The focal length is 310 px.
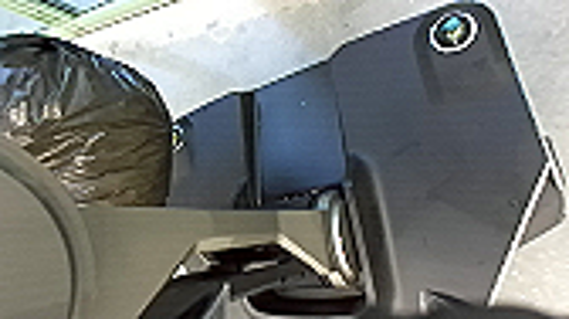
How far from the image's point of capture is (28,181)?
5.17 inches

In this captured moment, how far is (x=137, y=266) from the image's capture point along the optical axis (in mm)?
172

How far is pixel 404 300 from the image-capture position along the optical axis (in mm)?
399

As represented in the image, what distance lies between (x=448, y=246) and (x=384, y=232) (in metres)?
0.079

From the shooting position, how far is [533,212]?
352 mm

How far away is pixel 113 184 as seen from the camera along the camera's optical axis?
0.315m

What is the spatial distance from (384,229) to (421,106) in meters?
0.177

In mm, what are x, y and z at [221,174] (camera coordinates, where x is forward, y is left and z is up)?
(608, 122, -31)

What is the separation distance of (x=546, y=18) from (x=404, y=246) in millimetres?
531

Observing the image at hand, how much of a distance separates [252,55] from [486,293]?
0.763m

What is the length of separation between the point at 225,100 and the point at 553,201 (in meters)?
0.530

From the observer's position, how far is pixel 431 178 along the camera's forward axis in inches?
16.15

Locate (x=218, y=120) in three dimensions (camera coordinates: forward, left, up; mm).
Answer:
(620, 132, 79)

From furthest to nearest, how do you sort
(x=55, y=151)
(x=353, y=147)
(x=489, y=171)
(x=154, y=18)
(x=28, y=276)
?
1. (x=154, y=18)
2. (x=353, y=147)
3. (x=489, y=171)
4. (x=55, y=151)
5. (x=28, y=276)

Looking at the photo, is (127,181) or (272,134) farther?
(272,134)

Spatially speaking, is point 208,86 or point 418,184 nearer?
point 418,184

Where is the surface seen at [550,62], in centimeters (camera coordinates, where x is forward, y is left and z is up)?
(56.5, -49.4, 17.9)

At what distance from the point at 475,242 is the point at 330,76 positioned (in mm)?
326

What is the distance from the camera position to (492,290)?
360 mm

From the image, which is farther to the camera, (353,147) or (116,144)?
(353,147)

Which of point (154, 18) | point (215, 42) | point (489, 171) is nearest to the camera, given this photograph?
point (489, 171)

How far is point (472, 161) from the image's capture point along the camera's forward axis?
15.39 inches

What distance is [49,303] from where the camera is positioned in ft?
0.408
